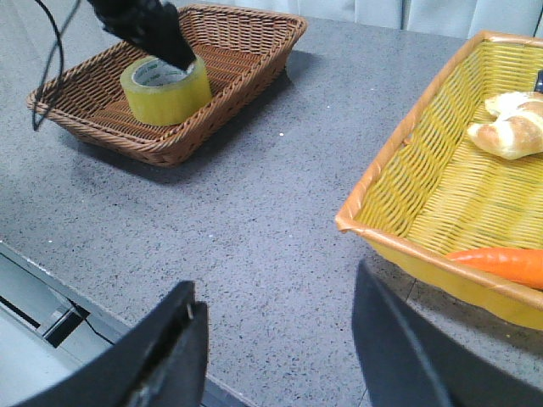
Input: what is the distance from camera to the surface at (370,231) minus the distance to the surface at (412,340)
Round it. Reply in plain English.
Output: Estimated 0.22 m.
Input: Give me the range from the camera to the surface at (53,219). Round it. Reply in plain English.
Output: It's about 0.46 m away.
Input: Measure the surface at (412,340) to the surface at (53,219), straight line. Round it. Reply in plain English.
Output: Close to 0.46 m.
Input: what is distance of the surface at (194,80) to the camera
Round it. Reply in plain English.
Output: Close to 0.52 m.
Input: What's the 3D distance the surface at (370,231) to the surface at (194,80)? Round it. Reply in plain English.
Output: About 0.33 m apart.
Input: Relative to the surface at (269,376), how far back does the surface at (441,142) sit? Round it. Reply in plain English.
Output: The surface at (441,142) is 0.13 m farther back.
